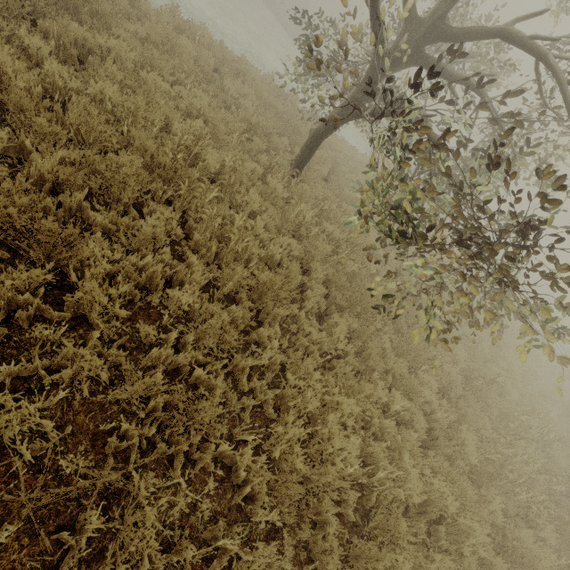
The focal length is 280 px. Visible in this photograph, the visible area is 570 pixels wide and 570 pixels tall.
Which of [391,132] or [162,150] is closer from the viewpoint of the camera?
[391,132]

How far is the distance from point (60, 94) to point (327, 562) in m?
7.41

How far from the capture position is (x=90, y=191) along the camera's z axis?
13.3 feet

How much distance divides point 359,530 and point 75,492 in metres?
3.33

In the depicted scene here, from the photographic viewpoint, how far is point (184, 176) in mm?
4797

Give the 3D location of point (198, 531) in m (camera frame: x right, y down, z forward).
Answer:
(-0.81, 2.30, 2.66)

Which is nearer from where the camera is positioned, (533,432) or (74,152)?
(74,152)

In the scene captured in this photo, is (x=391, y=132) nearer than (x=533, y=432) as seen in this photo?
Yes

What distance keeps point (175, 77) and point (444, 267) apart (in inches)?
310

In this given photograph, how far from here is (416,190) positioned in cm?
409

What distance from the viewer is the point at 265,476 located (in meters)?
2.92

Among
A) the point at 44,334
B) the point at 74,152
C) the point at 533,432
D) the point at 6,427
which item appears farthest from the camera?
the point at 533,432

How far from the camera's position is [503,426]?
23.2 ft

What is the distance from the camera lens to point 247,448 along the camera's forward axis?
10.1 feet

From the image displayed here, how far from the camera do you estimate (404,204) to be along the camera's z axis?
4062mm

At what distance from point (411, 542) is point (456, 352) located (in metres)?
4.94

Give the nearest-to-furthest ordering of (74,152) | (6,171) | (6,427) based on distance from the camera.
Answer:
(6,427)
(6,171)
(74,152)

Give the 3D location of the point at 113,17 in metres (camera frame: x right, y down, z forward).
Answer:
(-3.89, -6.07, 6.46)

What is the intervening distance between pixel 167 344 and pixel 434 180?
4.86 metres

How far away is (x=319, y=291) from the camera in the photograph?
18.8 ft

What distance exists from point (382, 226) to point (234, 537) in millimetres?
4538

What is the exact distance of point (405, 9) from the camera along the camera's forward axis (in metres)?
4.15

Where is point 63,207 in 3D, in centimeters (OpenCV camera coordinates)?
(-265, -92, 341)
